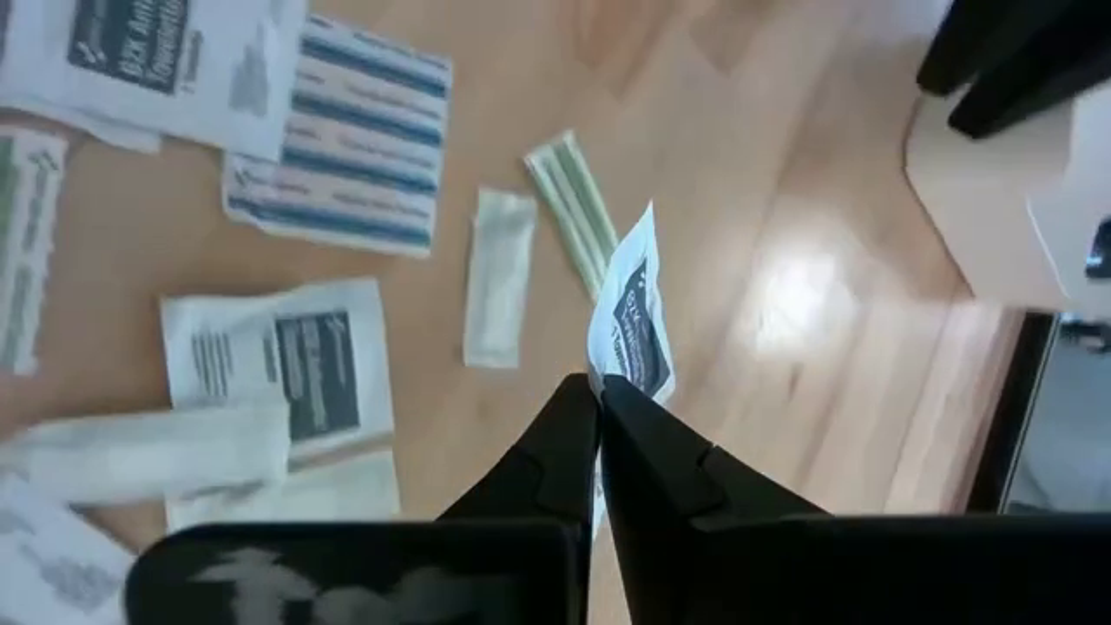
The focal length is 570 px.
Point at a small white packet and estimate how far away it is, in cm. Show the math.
Position in the image: (32, 150)
Opposite edges: (33, 131), (33, 370)
Size in pixels = 370 - 131 = 239 px
Actual size ≈ 5.4 cm
Depth = focal length × actual size / size in pixels = 570 × 5.4 / 239 = 12.9 cm
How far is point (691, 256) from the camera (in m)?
0.25
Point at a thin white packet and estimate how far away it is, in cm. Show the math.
Position in the image: (499, 249)
Opposite edges: (486, 367), (508, 193)
Size in pixels = √((508 - 486)² + (367 - 193)²) = 175 px
Actual size ≈ 6.0 cm
Depth = focal length × actual size / size in pixels = 570 × 6.0 / 175 = 19.5 cm
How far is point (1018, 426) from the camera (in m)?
0.45
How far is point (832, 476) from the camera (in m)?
0.33
